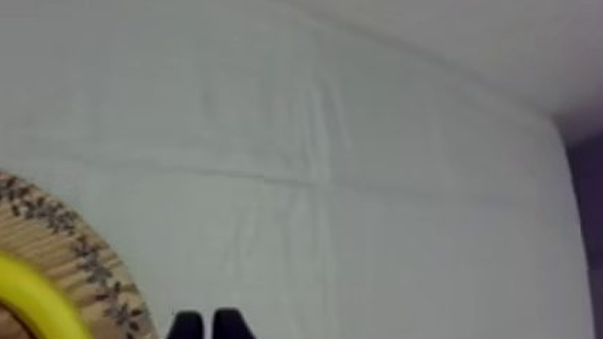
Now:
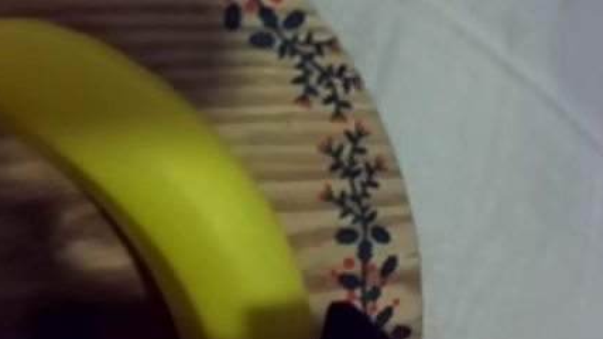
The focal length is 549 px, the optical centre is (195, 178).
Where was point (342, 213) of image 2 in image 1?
[87, 270]
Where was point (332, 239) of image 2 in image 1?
[86, 282]
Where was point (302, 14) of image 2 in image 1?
[44, 197]
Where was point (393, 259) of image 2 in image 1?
[118, 282]
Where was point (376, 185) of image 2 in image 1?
[99, 255]
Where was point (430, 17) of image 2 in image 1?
[113, 163]
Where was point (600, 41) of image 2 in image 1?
[249, 110]
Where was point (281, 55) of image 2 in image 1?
[40, 218]
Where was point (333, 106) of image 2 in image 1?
[68, 229]
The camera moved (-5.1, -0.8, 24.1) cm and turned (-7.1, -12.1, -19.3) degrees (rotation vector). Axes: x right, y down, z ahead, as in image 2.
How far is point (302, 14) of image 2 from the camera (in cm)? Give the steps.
In image 1: (44, 197)
Lens distortion: too large to triangulate
Estimated depth ~ 16.1 cm
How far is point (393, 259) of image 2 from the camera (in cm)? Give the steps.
In image 1: (118, 282)
Lens distortion: too large to triangulate
Estimated depth ~ 16.9 cm
